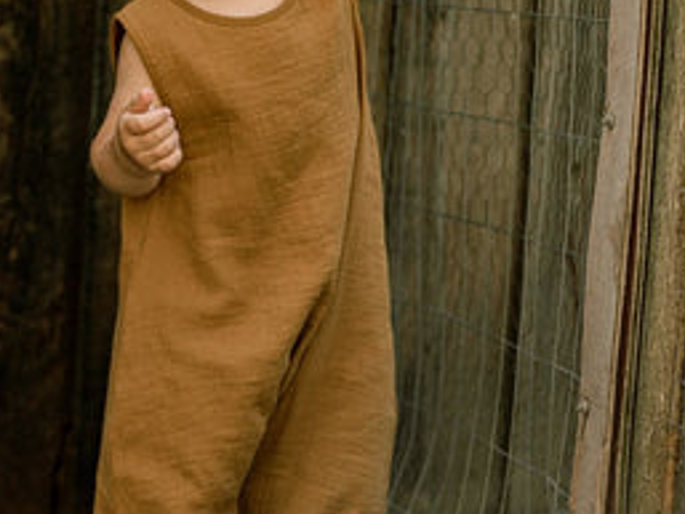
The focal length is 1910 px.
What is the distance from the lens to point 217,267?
3.13m

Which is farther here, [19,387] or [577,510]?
[19,387]

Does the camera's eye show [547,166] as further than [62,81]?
No

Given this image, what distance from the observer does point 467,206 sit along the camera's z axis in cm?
355

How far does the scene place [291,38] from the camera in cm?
310

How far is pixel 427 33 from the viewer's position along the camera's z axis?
12.0 ft

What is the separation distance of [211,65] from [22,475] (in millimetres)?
1426

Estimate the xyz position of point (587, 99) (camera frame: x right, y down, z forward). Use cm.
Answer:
(41, -26, 317)

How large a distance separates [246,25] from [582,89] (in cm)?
57

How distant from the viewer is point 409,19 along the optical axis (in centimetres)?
373

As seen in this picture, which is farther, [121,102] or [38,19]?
[38,19]

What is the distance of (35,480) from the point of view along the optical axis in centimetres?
416

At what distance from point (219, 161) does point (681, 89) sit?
749 mm

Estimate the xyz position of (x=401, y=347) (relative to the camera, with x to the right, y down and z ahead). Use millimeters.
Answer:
(118, 183, 3866)

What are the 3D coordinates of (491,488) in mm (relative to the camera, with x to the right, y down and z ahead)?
(277, 431, 3567)

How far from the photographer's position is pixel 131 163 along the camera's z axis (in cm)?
305

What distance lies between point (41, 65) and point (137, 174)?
99cm

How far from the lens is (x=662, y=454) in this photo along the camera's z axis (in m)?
2.98

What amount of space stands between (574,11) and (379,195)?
46 cm

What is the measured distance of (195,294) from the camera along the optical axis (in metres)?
3.15

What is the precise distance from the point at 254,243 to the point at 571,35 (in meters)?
0.64
